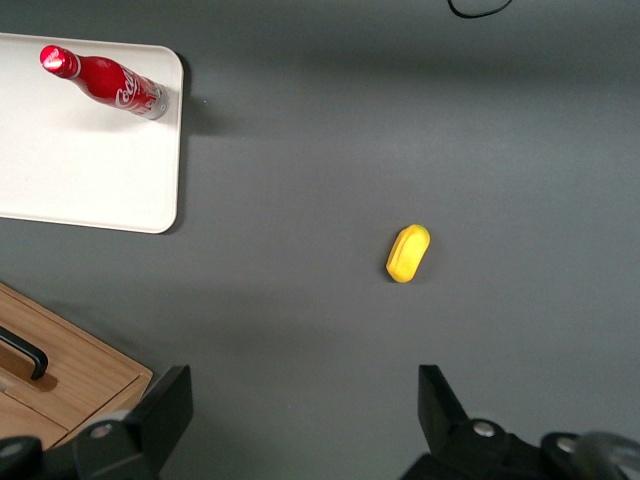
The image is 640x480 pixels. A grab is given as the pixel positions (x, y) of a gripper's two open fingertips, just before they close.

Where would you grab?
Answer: [[68, 45], [74, 89]]

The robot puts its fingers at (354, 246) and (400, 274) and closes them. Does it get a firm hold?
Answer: No

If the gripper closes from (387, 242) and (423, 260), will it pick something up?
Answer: Yes

